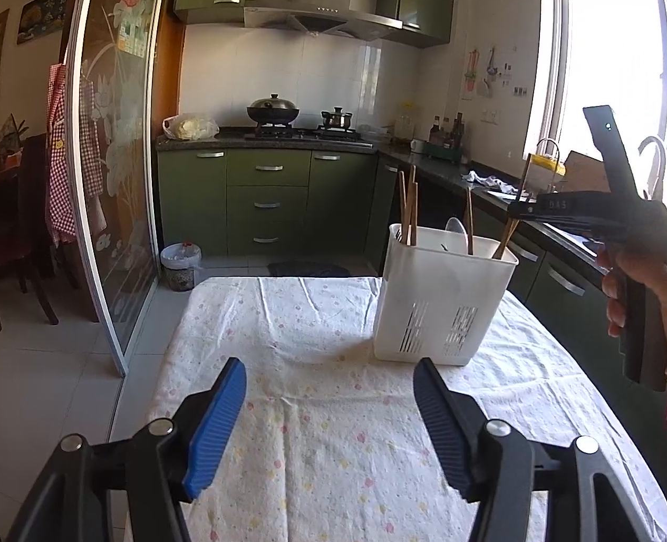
Input: Depth of the white flowery cloth at column 332, row 491 from the viewer?
Output: 233 mm
Input: Work out how far pixel column 207, row 331 is from the camera's viewpoint.
Output: 400 mm
Input: Distance of pixel column 146, row 65 from the lens?
Output: 1190 mm
Input: At what distance from the camera does pixel column 360, row 146 appear?
Output: 1824 mm
